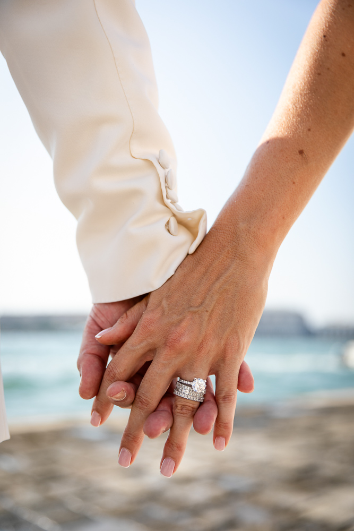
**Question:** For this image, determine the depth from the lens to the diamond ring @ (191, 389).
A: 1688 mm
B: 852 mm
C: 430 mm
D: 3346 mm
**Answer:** C

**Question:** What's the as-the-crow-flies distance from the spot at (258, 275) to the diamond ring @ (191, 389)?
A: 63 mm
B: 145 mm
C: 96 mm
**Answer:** C

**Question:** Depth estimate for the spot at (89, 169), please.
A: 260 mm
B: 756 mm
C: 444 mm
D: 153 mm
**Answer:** C

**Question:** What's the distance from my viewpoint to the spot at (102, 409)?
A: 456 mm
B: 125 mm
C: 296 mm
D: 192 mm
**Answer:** A

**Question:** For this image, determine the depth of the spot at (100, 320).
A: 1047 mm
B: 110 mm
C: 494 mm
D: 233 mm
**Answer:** C

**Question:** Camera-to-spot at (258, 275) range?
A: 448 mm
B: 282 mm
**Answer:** A

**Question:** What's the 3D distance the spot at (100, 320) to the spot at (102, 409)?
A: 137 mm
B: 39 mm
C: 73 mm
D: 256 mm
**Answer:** C

